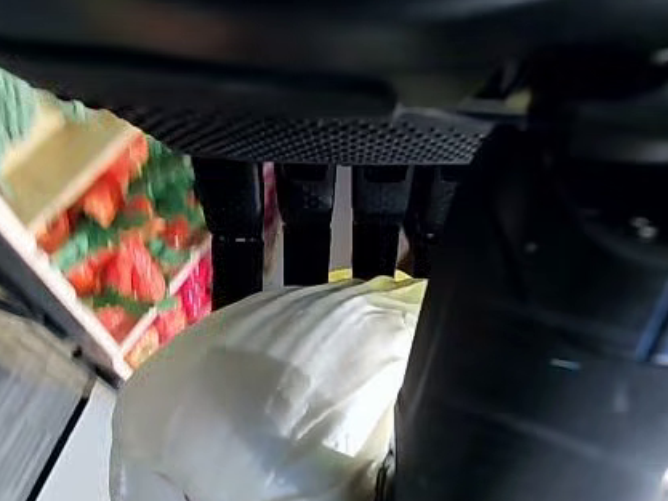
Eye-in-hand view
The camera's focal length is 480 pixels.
Q1. How far back is the spot at 148,191 relative to the spot at 233,228, as seen by the camera? (Unit: inches)
A1. 15.5

Q2. How much depth separates the spot at 579,476 from the spot at 133,352? (Unit: inches)
A2. 28.4

Q3. What's the range from the camera to the spot at 471,128? (Unit: inches)
A3. 2.8

